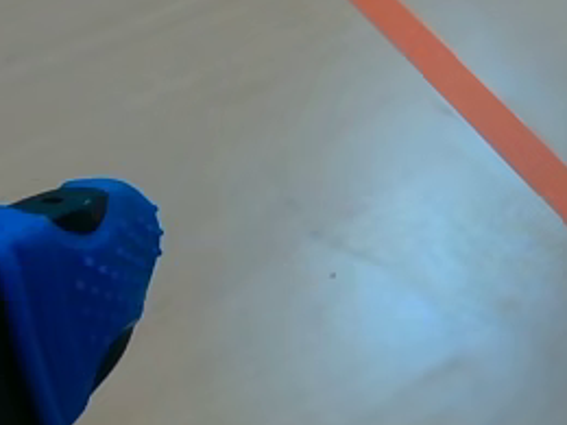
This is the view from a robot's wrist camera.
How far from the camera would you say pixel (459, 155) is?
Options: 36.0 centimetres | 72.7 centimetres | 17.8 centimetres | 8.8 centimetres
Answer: 36.0 centimetres
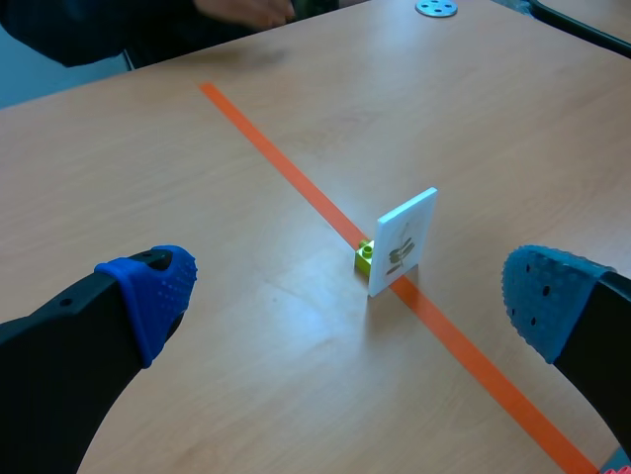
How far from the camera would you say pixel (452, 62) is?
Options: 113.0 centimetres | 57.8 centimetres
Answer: 57.8 centimetres
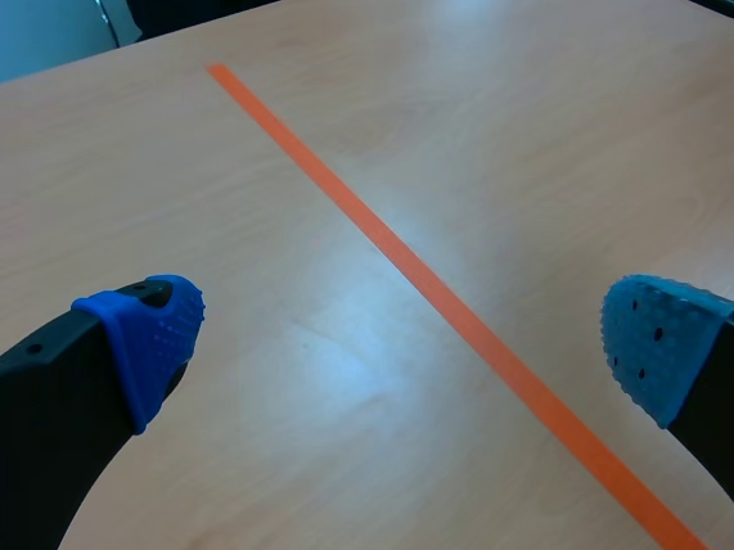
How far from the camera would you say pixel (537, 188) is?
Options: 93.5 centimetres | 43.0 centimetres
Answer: 43.0 centimetres
